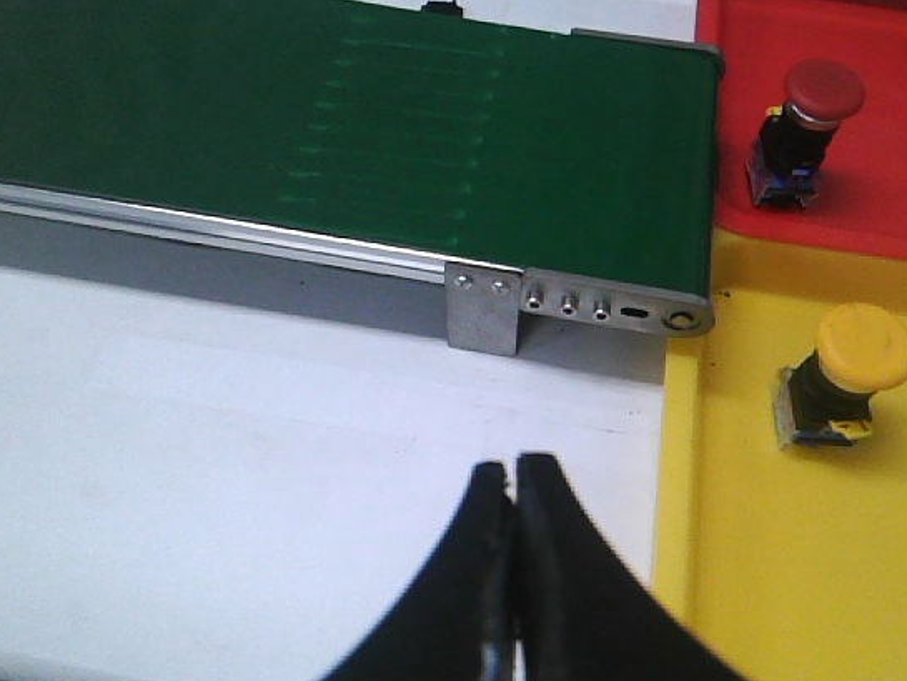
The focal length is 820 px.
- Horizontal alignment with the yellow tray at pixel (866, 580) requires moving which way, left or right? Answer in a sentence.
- The lateral correction needed for the yellow tray at pixel (866, 580) is to the right.
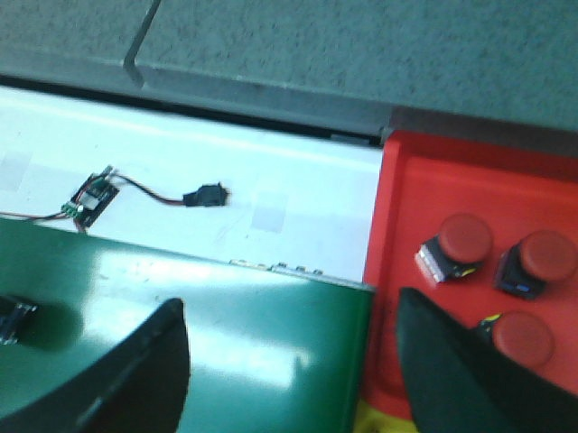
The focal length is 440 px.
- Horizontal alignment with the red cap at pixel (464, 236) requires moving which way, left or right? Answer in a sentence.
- The lateral correction needed for the red cap at pixel (464, 236) is to the right.
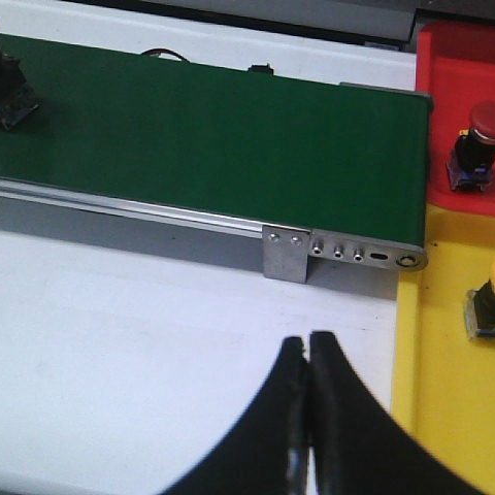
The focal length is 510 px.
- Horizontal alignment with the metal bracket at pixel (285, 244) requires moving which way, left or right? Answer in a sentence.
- The lateral correction needed for the metal bracket at pixel (285, 244) is to the left.
